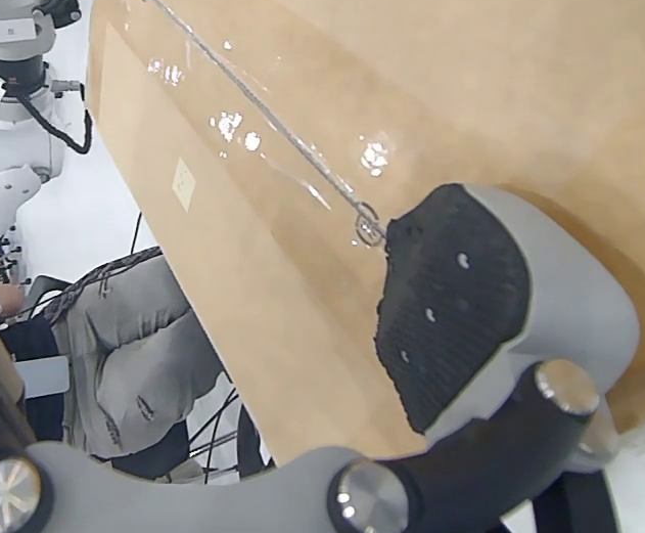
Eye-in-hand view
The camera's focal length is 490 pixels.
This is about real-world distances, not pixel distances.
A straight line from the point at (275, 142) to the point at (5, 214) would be 40.7 centimeters long.
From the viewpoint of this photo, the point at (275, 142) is 15.4 centimeters away.
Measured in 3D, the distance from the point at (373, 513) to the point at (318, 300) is 9.8 centimeters.
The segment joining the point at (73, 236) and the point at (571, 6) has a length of 295.1 centimeters.
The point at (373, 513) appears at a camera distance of 6.1 centimeters.
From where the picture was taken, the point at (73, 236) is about 263.3 centimeters away.
